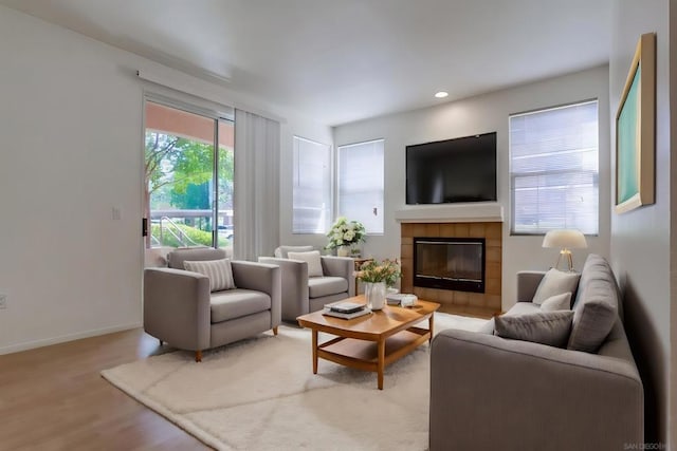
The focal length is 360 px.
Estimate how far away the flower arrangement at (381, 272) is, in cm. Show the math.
Edges: (357, 271), (401, 271)
Physical span ~ 34.8 cm
Span in the image = 401 - 357 = 44 px
Distance from the camera = focal length * physical span / span in the image = 360 * 34.8 / 44 = 284.7 cm
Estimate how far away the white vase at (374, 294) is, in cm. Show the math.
Edges: (375, 282), (375, 310)
Physical span ~ 22.4 cm
Span in the image = 310 - 282 = 28 px
Distance from the camera = focal length * physical span / span in the image = 360 * 22.4 / 28 = 288.0 cm
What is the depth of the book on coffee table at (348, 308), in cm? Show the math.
Edges: (325, 307), (366, 307)
Physical span ~ 30.4 cm
Span in the image = 366 - 325 = 41 px
Distance from the camera = focal length * physical span / span in the image = 360 * 30.4 / 41 = 266.9 cm
